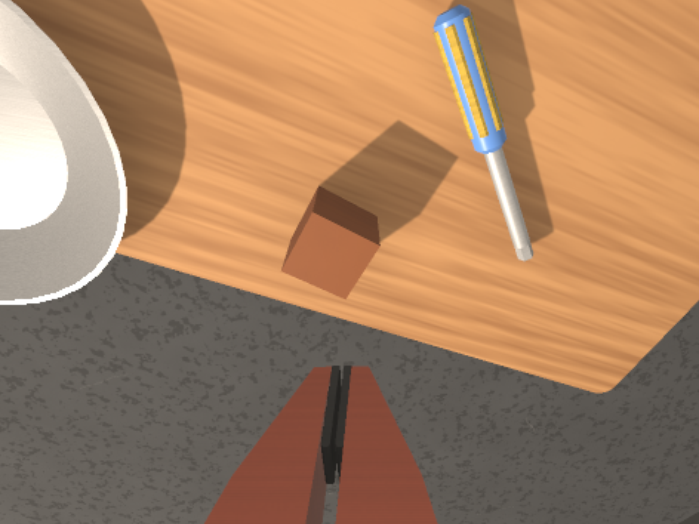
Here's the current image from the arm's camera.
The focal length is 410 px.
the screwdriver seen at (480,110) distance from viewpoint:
19 centimetres.
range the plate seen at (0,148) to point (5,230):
5 centimetres.
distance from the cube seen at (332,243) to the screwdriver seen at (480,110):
9 centimetres.
